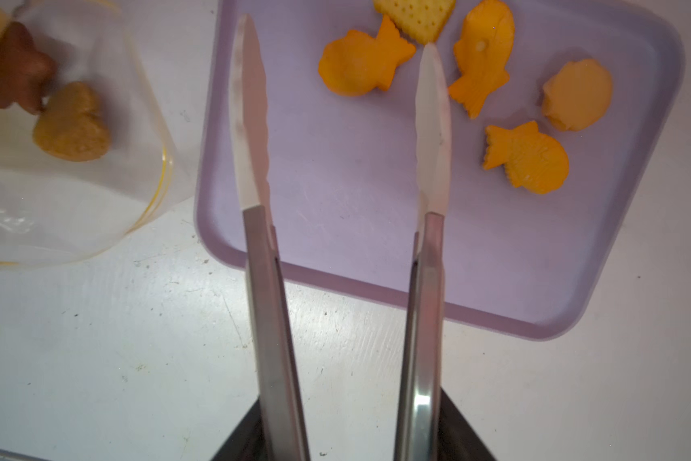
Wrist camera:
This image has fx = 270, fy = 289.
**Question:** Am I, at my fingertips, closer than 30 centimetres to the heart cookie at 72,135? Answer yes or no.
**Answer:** Yes

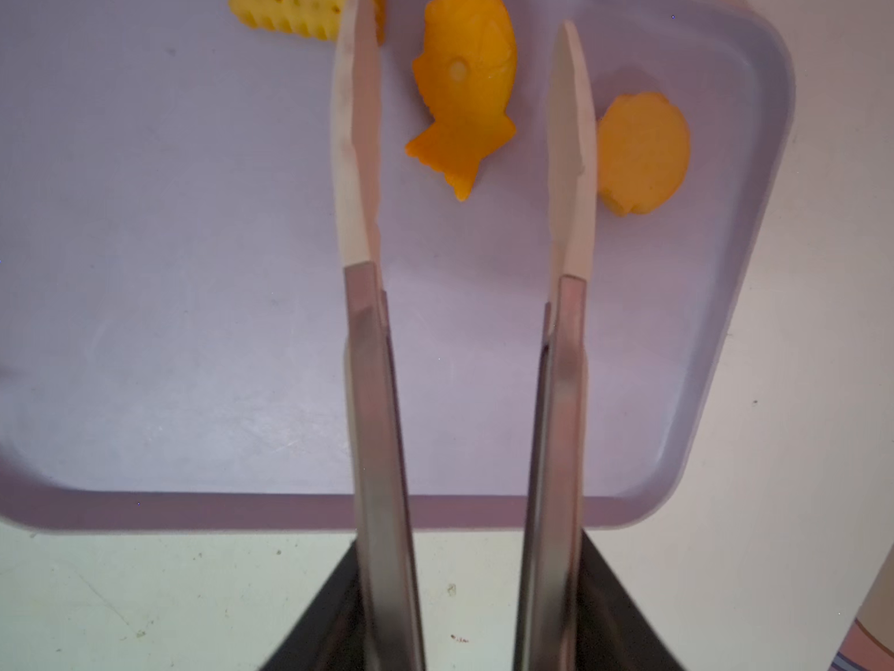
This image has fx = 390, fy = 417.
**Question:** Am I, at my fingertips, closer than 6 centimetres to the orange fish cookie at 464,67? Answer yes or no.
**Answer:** No

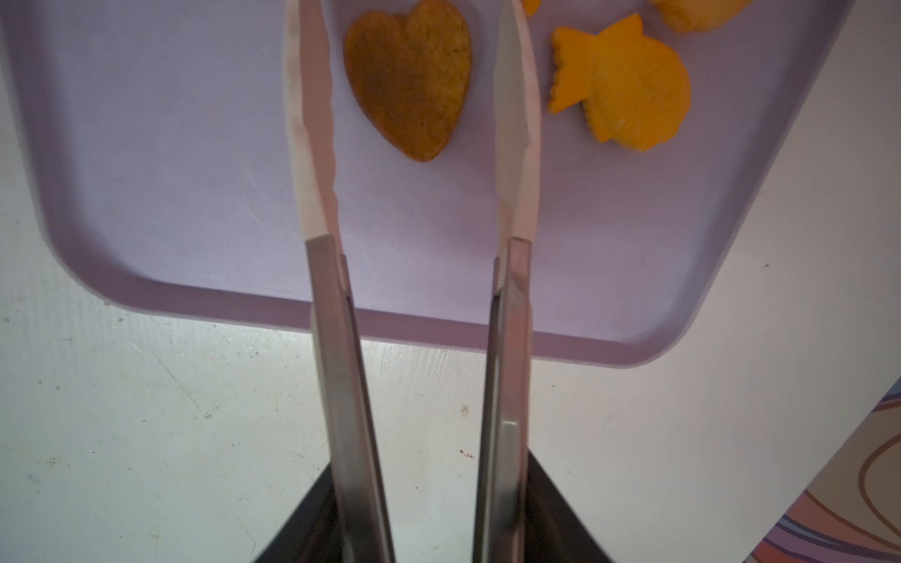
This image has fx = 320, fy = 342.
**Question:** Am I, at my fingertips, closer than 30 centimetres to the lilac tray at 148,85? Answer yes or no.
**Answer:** Yes

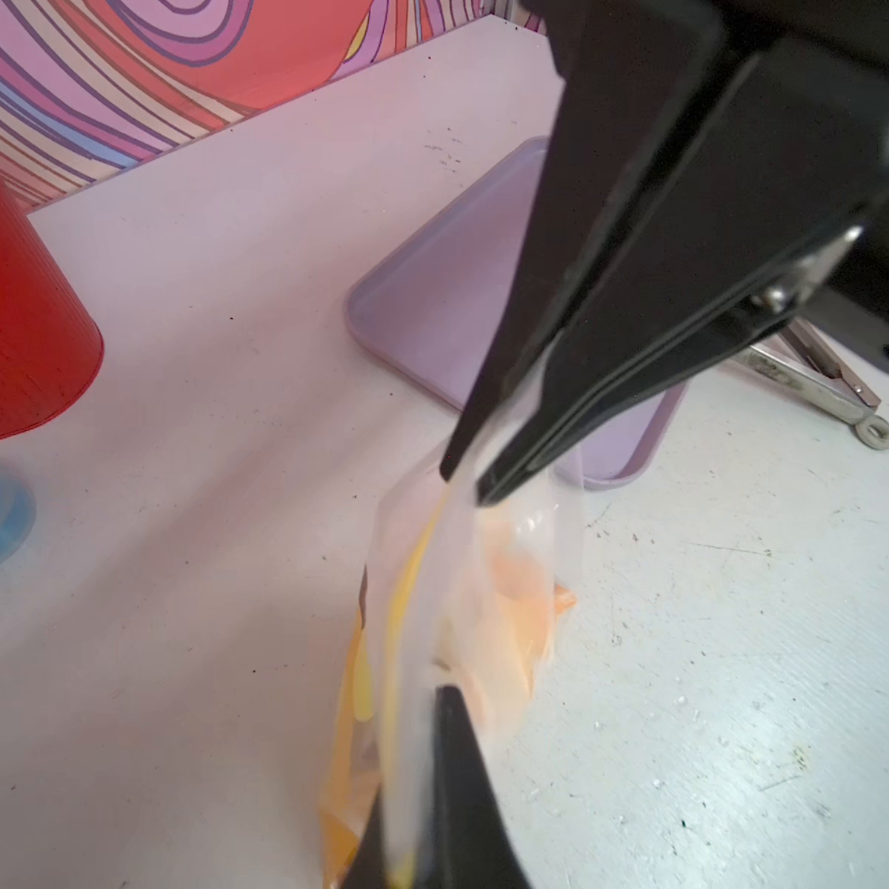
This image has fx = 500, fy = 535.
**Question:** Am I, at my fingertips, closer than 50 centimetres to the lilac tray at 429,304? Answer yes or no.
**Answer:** Yes

